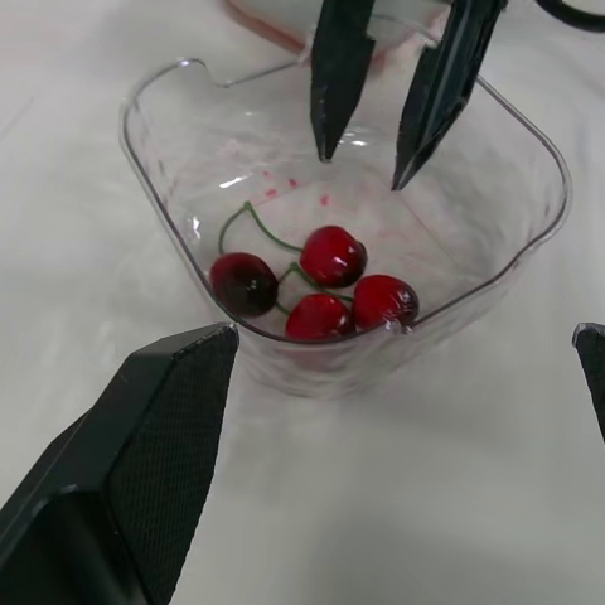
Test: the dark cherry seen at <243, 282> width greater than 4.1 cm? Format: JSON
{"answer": false}
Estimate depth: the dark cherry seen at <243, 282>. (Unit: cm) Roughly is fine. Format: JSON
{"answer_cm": 22}
